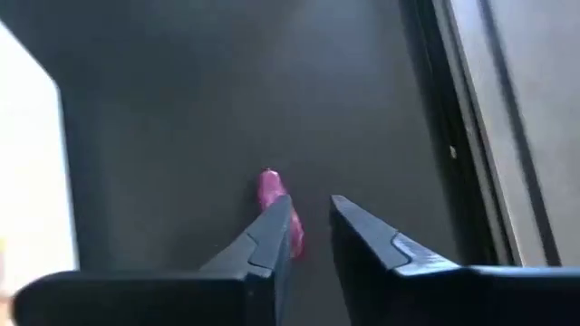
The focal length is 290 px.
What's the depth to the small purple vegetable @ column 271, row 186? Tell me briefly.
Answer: 0.200 meters or so.
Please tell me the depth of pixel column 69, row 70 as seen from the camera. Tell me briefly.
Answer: 0.199 meters.
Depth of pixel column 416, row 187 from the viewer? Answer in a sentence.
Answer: It's roughly 0.230 meters from the lens.
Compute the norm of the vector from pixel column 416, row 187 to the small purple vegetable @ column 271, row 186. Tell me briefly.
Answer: Just about 0.116 meters.
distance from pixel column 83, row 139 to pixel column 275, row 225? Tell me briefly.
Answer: About 0.176 meters apart.
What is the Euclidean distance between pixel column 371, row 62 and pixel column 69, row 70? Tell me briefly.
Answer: Close to 0.225 meters.
